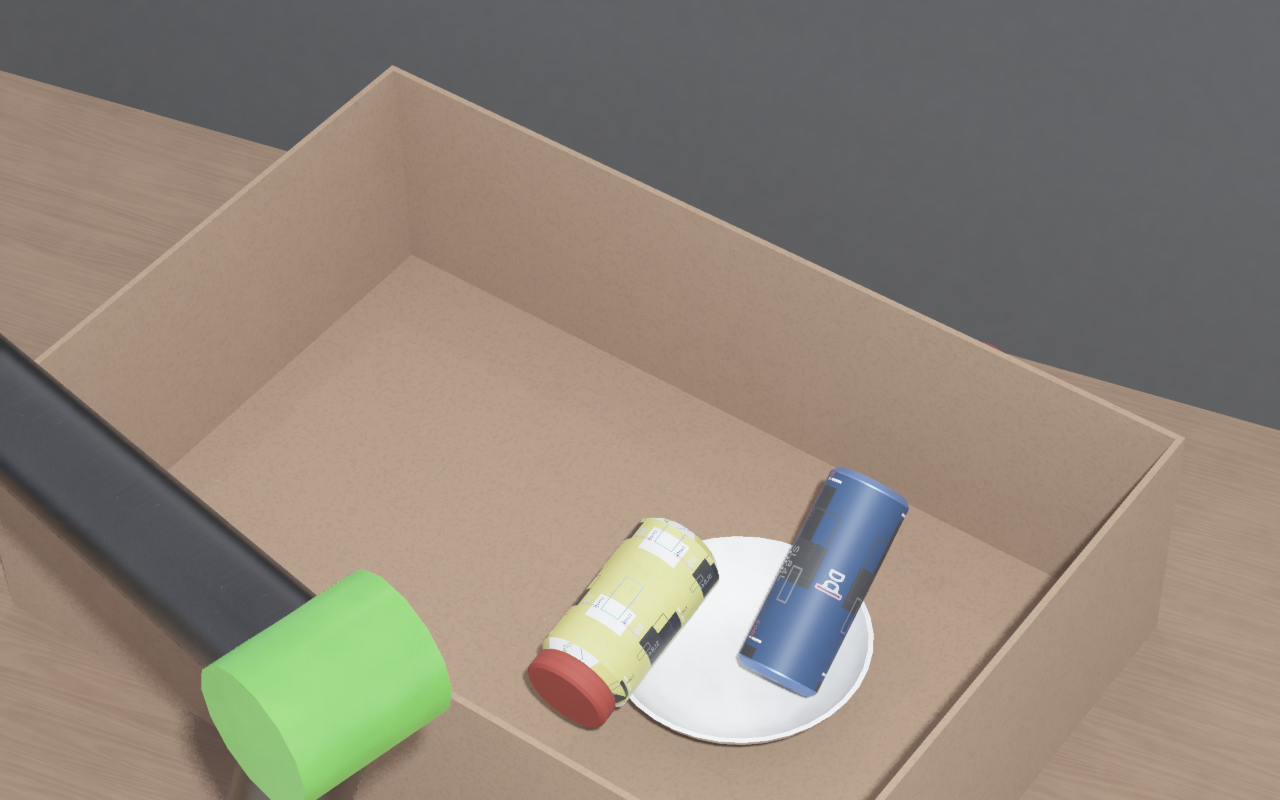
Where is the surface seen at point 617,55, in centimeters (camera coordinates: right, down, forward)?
(-1.8, -27.1, 241.7)

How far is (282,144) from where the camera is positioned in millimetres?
2652

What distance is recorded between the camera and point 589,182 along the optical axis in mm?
1991

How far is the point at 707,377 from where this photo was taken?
2041 mm

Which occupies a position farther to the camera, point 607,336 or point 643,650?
point 607,336

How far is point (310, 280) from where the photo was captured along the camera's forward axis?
6.799ft

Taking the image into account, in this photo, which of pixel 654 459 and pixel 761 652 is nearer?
pixel 761 652

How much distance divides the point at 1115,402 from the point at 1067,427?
0.708 ft

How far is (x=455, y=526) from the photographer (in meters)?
1.985

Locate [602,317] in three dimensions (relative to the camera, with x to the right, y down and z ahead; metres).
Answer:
(-0.025, -0.056, 2.073)

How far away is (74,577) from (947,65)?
791 mm

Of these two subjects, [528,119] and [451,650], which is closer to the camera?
[451,650]

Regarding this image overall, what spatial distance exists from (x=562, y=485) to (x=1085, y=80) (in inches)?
20.76

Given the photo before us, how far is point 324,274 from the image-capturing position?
2084 mm

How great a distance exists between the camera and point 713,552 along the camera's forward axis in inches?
75.68

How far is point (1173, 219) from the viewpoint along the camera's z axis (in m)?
2.296

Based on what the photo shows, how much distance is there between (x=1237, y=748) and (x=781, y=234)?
756 mm

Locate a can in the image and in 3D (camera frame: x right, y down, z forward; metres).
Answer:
(824, 581), at (0.110, 0.109, 1.839)
